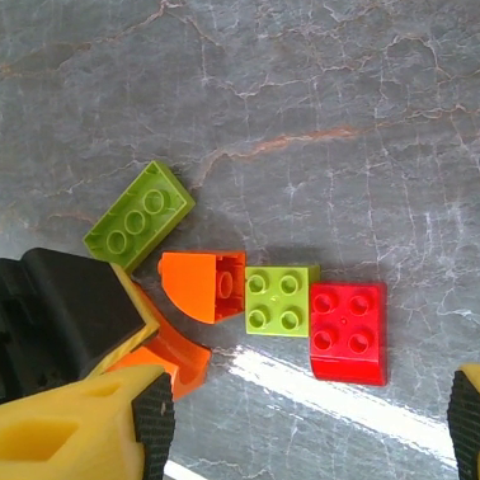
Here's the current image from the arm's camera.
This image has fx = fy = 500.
1. To centre the lime green lego seen at (155, 203) in the next shot, should the wrist yaw right or left?
left
2. Cropping slivers off the image's lower edge, which object is lost sooner, the lime green lego seen at (155, 203) or the orange lego seen at (203, 283)?
the orange lego
